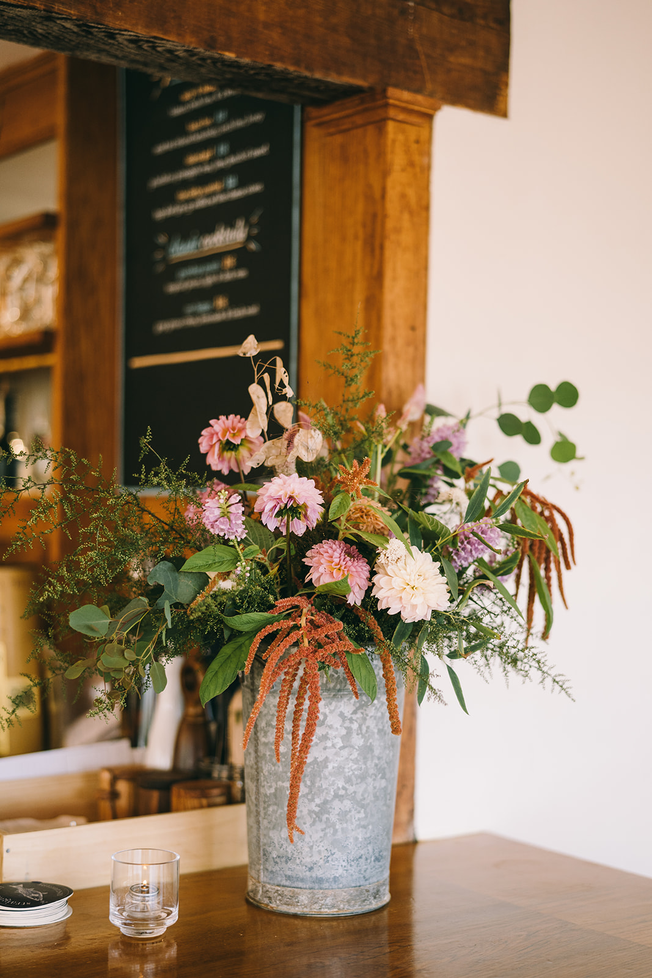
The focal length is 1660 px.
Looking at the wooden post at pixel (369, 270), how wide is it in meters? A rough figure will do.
0.1 metres
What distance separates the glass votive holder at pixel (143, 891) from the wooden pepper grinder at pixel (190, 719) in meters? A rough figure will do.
0.3 metres
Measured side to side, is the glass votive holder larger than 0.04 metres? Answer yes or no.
yes
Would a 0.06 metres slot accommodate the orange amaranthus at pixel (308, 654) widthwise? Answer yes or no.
no
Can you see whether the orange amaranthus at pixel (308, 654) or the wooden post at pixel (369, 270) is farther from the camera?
the wooden post
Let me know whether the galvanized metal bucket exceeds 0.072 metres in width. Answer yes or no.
yes
